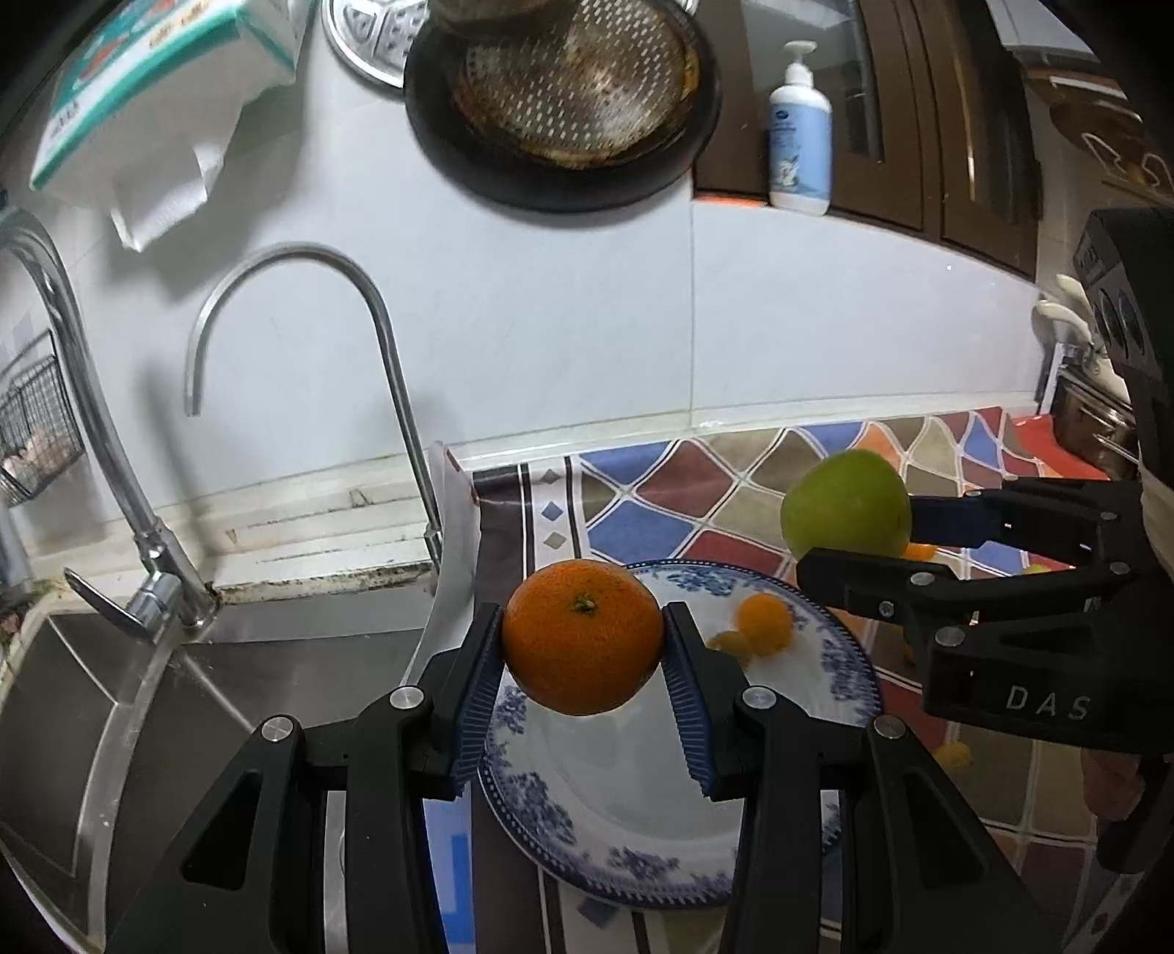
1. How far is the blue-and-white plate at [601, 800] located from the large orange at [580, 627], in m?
Straight line: 0.141 m.
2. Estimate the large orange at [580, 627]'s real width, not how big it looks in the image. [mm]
The large orange at [580, 627]: about 38 mm.
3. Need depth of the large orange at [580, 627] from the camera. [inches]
About 3.7 in from the camera.
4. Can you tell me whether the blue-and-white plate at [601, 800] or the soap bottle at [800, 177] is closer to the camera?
It's the blue-and-white plate.
